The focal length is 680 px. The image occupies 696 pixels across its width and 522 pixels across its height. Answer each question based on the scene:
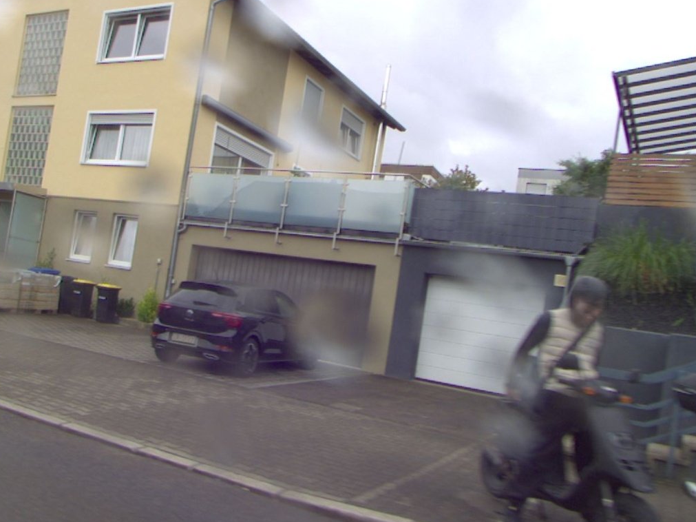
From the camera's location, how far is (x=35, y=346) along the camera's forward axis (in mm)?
10926

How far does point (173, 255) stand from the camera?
1669 cm

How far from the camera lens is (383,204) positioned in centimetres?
1463

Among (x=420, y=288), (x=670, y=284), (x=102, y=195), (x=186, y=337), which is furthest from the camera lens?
(x=102, y=195)

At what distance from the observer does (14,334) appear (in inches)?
474

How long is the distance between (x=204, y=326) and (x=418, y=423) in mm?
3562

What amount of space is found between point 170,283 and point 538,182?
32.5 m

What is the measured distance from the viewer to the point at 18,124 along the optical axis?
19911mm

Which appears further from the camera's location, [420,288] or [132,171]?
[132,171]

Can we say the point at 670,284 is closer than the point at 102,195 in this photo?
Yes

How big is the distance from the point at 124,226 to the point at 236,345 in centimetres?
908

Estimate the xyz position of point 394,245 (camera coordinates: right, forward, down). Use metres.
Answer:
(0.93, 14.34, -0.31)

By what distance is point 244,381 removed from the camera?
10.4m

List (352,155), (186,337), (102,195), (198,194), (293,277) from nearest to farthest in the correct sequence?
(186,337)
(293,277)
(198,194)
(102,195)
(352,155)

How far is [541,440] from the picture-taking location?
16.3ft

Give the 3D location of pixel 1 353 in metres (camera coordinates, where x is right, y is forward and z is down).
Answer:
(-5.24, 9.69, 1.34)

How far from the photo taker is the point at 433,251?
14.0 meters

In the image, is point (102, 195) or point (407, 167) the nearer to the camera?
point (102, 195)

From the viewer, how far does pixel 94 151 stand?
61.5 ft

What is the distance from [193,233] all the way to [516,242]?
25.3 feet

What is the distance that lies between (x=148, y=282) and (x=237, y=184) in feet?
11.3

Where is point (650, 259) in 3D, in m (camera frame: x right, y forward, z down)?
(4.67, 11.24, 0.00)

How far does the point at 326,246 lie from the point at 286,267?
1246 mm
